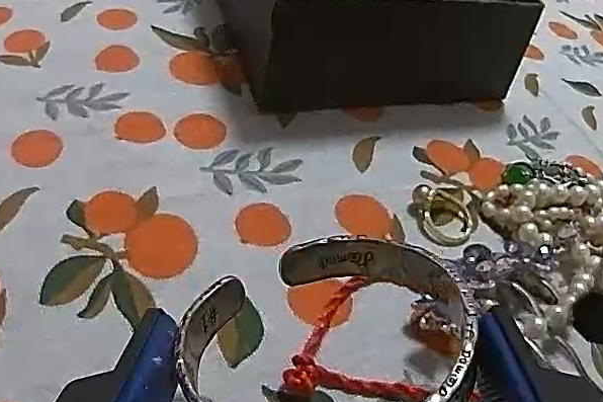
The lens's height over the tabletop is 162 millimeters.
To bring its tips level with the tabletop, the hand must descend 50 millimeters.
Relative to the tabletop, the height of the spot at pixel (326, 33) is 41 millimeters.
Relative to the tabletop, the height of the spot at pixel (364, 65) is 25 millimeters.
